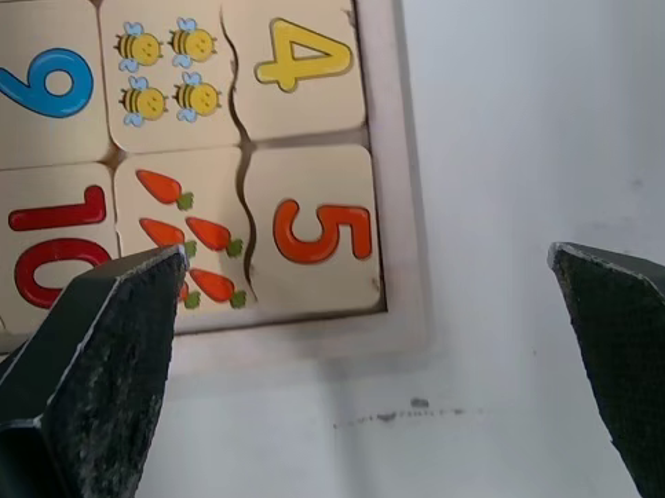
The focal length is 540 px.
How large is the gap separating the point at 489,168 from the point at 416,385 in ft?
0.173

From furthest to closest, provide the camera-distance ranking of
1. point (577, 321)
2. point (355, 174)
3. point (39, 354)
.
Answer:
point (355, 174), point (577, 321), point (39, 354)

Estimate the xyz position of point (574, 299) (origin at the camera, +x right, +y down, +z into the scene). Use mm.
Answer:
(43, 9, 97)

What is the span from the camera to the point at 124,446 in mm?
74

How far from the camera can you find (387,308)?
0.407ft

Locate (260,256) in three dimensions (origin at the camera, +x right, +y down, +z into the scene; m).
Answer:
(-0.016, 0.002, 0.119)

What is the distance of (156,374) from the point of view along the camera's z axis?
0.088 metres

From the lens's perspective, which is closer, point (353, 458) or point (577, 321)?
point (577, 321)

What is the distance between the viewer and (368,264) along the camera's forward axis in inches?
4.80

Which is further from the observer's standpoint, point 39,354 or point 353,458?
point 353,458

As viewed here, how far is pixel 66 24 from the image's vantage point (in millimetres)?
111

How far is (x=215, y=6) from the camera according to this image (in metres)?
0.113

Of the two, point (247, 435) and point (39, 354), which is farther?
point (247, 435)

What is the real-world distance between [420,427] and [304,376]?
3.0 cm

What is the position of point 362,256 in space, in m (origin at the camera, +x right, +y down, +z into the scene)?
(0.007, 0.002, 0.121)

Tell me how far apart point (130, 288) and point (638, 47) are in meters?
0.121

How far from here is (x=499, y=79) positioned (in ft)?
0.400

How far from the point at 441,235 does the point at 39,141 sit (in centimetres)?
9.1

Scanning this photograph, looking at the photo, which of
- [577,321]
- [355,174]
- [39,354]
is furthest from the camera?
[355,174]

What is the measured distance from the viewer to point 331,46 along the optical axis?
0.115 meters

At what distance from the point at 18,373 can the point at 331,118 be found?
0.260 feet

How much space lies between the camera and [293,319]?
0.122 m

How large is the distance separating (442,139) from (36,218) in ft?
0.298
